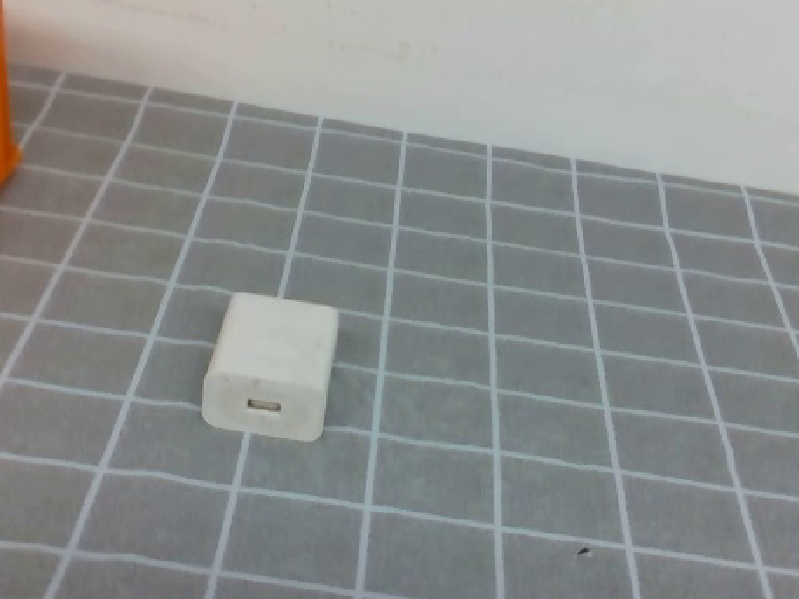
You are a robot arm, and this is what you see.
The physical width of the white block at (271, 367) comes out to 45 mm.
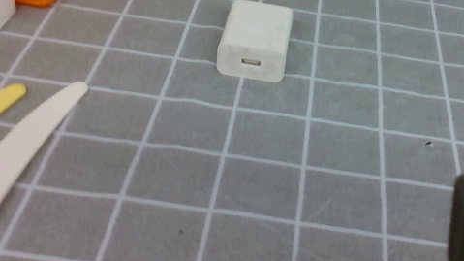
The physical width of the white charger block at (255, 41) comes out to 45 mm.
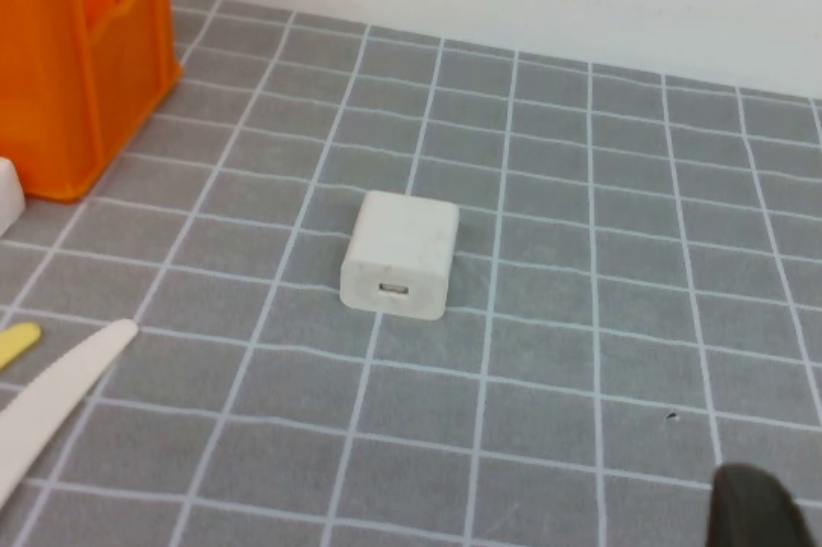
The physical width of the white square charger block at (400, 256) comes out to 45 mm.
